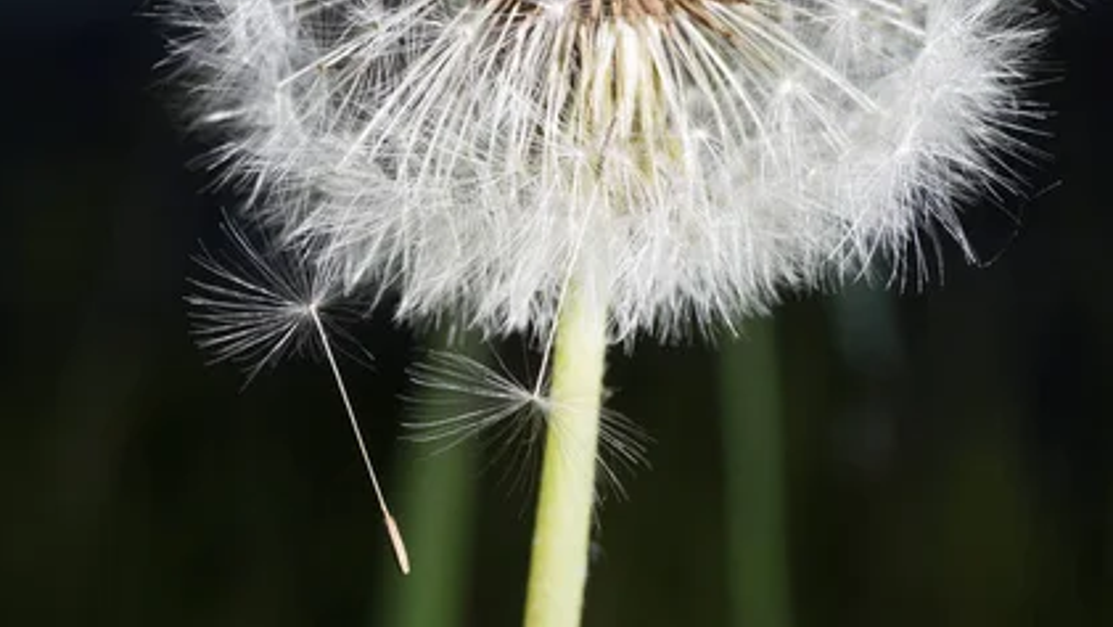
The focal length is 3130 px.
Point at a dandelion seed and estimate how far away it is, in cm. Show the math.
Location: (276, 329)
Endpoints: (223, 226), (408, 570)
Size in pixels = sqrt((408 - 223)^2 + (570 - 226)^2) = 391 px
Actual size: about 2.0 cm
Depth = focal length * actual size / size in pixels = 3130 * 2.0 / 391 = 16.0 cm
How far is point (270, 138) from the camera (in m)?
0.160
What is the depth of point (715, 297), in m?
0.151
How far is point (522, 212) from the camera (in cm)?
15.1
